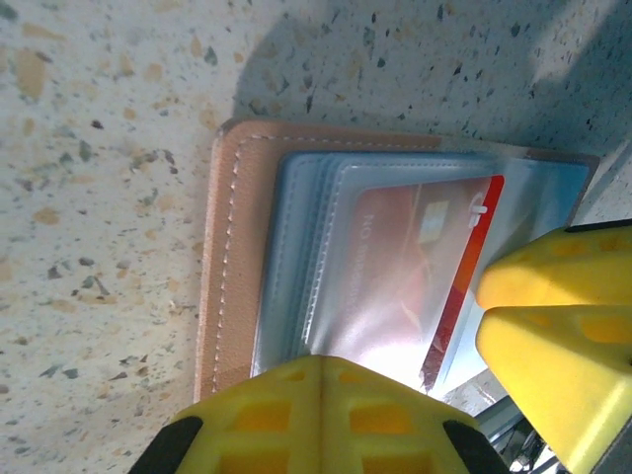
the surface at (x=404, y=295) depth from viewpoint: 10.9 cm.
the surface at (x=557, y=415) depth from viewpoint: 9.4 cm.
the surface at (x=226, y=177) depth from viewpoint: 6.8 cm.
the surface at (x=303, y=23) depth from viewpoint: 6.7 cm.
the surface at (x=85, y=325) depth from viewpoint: 6.8 cm.
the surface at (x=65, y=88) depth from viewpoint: 5.2 cm.
